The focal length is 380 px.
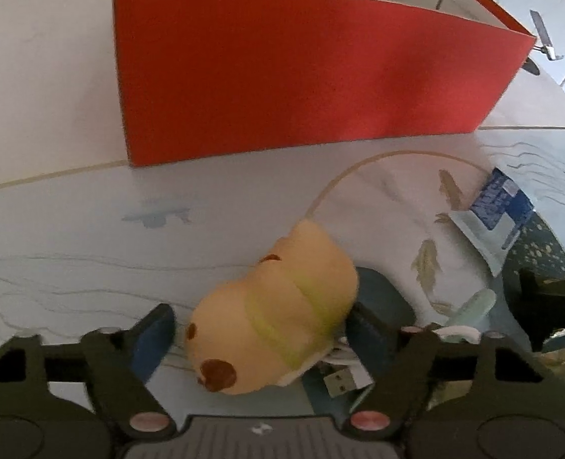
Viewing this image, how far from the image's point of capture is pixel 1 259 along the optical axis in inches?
5.80

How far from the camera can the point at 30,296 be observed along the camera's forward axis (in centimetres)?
14.3

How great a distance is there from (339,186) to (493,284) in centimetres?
11.9

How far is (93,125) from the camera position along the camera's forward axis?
7.98 inches

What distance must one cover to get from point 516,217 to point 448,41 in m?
0.130

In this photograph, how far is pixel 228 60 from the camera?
0.152 m

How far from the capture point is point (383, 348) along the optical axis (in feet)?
0.321

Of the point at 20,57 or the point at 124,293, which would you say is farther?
the point at 20,57

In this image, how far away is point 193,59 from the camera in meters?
0.146

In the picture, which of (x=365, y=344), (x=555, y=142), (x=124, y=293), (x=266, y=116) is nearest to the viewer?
(x=365, y=344)

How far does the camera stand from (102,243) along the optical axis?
0.547 ft

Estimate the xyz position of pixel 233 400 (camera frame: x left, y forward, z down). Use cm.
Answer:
(1.9, 14.4, 7.3)

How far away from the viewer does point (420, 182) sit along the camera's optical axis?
0.235m

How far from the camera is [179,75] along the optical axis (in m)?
0.151

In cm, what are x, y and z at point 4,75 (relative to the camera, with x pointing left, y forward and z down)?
(22.0, 21.2, -12.2)

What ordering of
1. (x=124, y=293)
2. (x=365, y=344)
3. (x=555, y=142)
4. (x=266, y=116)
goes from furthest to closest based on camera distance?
(x=555, y=142), (x=266, y=116), (x=124, y=293), (x=365, y=344)

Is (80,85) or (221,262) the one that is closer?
(221,262)

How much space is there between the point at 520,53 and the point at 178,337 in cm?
28.0

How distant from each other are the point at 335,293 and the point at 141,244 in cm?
10.2

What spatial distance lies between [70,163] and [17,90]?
0.099 meters

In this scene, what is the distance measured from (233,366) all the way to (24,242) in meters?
0.131

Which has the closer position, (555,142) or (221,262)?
(221,262)

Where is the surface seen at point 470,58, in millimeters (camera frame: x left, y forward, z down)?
(-123, 194, -107)
